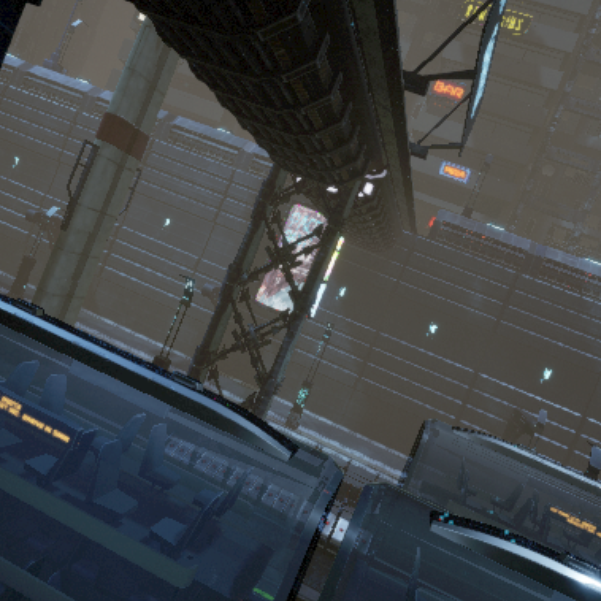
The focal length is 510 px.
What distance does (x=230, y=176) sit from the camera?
32077 mm

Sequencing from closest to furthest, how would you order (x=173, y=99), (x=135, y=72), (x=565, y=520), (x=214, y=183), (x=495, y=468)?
(x=565, y=520), (x=135, y=72), (x=495, y=468), (x=214, y=183), (x=173, y=99)

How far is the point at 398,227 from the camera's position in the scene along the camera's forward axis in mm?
26481

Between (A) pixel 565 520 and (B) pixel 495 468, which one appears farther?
(B) pixel 495 468

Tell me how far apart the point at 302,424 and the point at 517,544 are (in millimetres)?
21376

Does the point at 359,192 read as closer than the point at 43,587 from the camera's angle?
No

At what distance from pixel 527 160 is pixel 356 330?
19.7m

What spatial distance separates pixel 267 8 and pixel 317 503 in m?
6.80

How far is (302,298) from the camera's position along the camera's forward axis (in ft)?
54.1

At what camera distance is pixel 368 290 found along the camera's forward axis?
29.7 m

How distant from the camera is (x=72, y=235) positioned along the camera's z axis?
19884mm

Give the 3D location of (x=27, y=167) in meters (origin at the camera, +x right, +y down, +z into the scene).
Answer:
(-18.38, -9.10, 35.92)

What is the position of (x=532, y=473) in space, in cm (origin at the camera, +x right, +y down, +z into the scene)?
(1275, 943, 2694)

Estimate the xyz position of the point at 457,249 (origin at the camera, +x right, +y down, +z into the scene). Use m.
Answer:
(9.19, -2.95, 28.76)

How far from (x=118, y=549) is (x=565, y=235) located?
4150cm

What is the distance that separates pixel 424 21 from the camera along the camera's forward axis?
138 ft

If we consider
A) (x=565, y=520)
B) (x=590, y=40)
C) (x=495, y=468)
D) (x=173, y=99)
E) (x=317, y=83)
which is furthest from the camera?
(x=173, y=99)

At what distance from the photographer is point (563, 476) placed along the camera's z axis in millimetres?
11725

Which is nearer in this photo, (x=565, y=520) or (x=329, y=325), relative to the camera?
(x=565, y=520)

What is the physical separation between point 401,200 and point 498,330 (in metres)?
10.1

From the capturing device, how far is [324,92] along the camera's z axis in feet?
32.8

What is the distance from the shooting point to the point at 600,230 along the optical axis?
4203 cm

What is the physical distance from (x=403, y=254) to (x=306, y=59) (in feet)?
69.9
